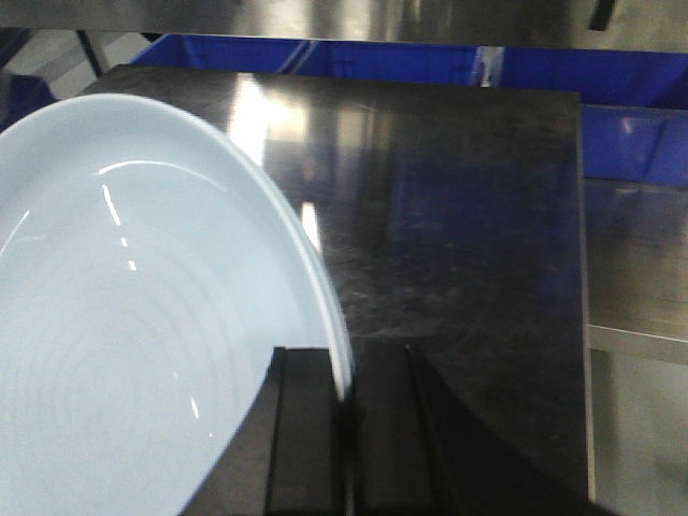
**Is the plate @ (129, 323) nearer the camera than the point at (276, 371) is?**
No.

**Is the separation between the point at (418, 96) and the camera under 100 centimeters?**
Yes.

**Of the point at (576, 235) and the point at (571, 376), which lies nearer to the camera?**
point at (571, 376)

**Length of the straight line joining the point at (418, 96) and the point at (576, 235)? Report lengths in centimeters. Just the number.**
24.0

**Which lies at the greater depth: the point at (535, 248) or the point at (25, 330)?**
point at (535, 248)

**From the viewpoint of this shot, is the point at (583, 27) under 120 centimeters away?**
Yes.

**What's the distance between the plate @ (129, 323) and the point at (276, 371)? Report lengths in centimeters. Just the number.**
11.3

